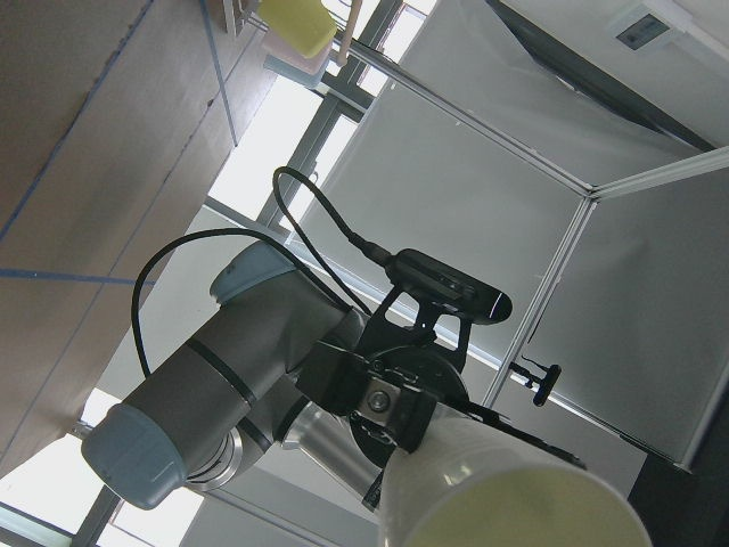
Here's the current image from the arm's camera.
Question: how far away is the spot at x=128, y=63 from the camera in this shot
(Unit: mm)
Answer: It's roughly 576 millimetres from the lens.

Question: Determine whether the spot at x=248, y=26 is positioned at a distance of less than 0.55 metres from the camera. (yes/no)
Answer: No.

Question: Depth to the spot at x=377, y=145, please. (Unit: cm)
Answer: 272.4 centimetres.

